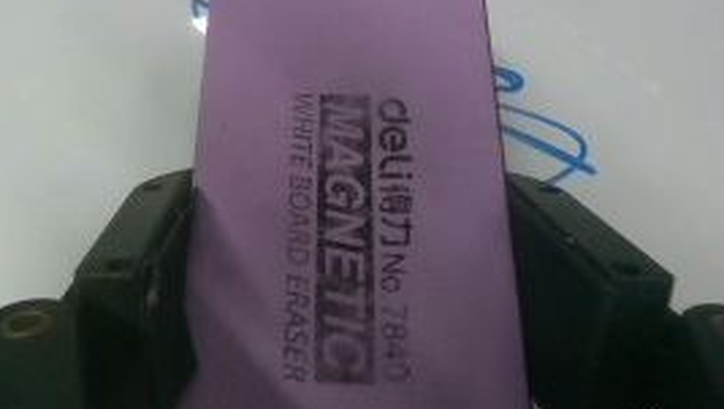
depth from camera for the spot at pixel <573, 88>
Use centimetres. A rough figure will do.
14 cm
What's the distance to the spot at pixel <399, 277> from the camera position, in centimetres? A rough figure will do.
8 cm
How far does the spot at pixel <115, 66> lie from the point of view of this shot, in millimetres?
131 mm
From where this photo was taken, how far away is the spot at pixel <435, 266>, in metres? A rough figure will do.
0.08 m
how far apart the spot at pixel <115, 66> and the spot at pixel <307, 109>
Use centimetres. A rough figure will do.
7 cm
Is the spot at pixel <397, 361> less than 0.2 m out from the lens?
yes
